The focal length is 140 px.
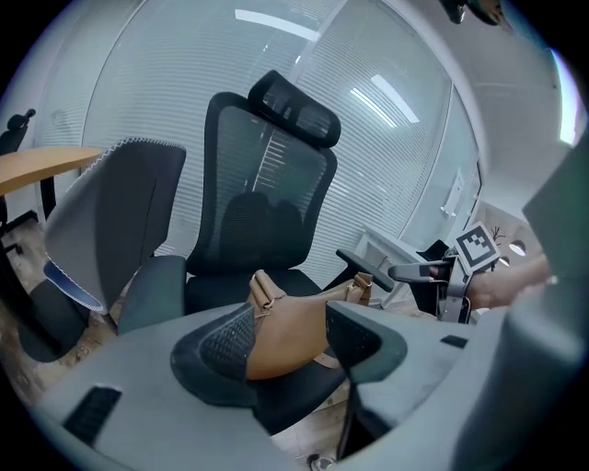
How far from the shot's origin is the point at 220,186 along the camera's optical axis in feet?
1.125

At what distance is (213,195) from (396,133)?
940 millimetres

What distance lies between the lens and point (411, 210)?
85.2cm

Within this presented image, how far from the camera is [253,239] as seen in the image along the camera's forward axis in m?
0.447

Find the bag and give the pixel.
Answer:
(290,327)

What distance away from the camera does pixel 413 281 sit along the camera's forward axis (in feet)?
0.613

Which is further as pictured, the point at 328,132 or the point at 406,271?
the point at 328,132

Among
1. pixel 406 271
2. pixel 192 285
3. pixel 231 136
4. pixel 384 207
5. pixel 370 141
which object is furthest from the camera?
pixel 384 207

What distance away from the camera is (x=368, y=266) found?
470 mm

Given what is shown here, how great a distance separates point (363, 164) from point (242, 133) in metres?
0.574

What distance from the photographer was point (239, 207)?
39.0cm

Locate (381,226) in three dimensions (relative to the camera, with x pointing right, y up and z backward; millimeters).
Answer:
(576, 56, -835)

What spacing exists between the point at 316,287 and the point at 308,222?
0.285 m

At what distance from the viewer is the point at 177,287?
172 millimetres

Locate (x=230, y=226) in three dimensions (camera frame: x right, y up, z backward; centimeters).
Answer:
(-18.8, 2.5, -38.7)

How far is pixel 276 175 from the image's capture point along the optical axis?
430mm

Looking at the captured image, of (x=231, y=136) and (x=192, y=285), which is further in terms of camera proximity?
(x=192, y=285)

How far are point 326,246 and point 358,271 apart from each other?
313 millimetres
